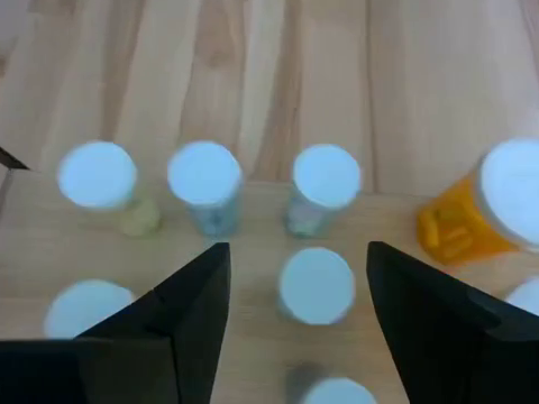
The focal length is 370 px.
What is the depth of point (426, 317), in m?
0.07
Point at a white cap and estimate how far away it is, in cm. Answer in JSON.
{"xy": [326, 170], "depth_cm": 14.1}
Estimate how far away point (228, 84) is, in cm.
27.7
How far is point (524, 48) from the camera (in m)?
0.31
